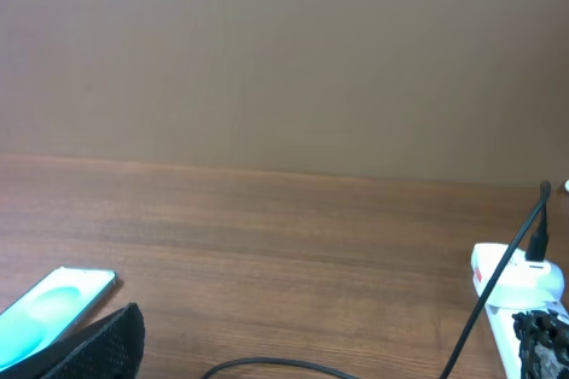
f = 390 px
To be level with the phone, the gripper must still advance 19.0 cm.
The off-center distance of the phone from the gripper centerline is 25.0 cm to the left.
